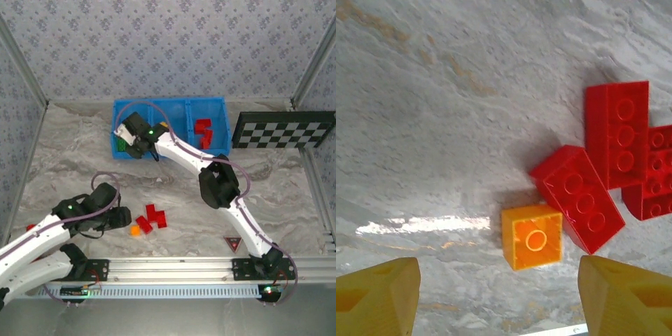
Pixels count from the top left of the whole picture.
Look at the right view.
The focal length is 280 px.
The sideways correction needed to align the end effector with the orange brick at (532, 237) is 2.1cm right.
Measured along the approach axis, the fingertips are short of the orange brick at (532, 237) by 6.1cm.
